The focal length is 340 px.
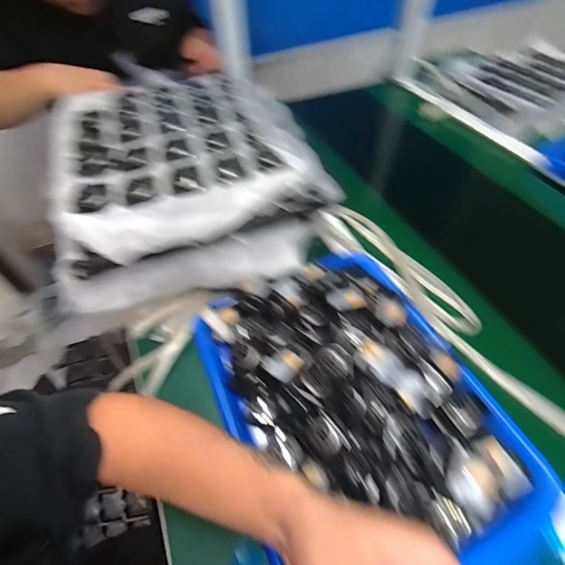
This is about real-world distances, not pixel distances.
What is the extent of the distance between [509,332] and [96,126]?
3.315 ft

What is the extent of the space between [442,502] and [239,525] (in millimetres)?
165

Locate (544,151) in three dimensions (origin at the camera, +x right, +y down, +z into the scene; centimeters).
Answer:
(48.6, -24.4, 63.6)

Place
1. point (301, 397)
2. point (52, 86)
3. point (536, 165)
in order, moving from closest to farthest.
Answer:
point (301, 397) < point (536, 165) < point (52, 86)

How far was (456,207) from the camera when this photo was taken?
0.927 m

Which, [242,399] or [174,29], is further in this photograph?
[174,29]

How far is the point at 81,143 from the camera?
42.1 centimetres

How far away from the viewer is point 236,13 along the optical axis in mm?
675

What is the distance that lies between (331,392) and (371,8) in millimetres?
1102

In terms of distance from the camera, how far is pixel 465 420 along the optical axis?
322mm

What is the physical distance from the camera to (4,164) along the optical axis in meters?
0.908

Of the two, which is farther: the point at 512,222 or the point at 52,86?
the point at 512,222

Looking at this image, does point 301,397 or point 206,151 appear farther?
point 206,151

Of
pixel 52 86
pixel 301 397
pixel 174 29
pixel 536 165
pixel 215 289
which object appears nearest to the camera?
pixel 301 397

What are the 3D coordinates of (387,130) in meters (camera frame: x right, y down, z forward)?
(0.289, -0.418, 0.942)

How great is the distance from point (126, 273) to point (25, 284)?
47.76 inches

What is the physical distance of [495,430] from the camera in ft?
1.066

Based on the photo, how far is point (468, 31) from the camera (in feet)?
3.649

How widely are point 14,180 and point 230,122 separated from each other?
0.883 metres

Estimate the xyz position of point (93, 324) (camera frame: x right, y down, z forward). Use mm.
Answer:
(-745, 167, 1353)

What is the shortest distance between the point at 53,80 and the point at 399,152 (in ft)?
2.757

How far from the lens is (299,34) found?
0.869 m

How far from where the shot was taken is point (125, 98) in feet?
1.627
